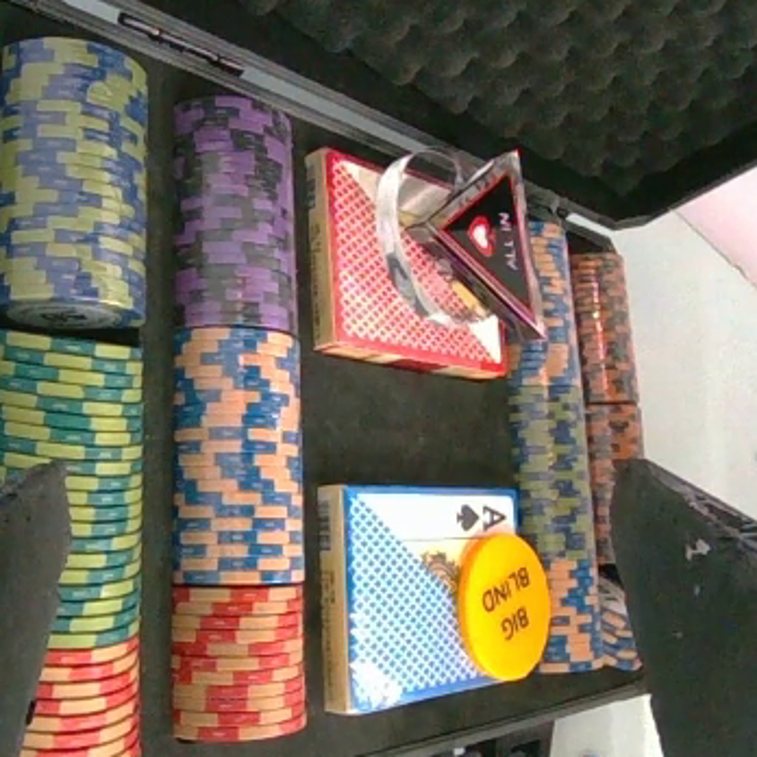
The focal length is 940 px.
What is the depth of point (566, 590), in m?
0.344
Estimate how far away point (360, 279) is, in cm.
29.8
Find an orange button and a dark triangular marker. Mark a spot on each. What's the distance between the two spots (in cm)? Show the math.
Orange button: pixel (503, 607), depth ≈ 31.5 cm
Dark triangular marker: pixel (492, 238), depth ≈ 32.7 cm
Difference in the image plane ≈ 12.6 cm
Depth difference = 32.7 - 31.5 = 1.2 cm
Total distance = √(difference in the image plane² + depth difference²) = √(12.6² + 1.2²) = 12.7 cm
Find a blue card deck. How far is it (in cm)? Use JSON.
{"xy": [392, 603], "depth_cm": 28.0}
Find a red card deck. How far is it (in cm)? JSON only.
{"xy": [377, 277], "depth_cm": 30.4}
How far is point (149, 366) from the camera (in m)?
0.241
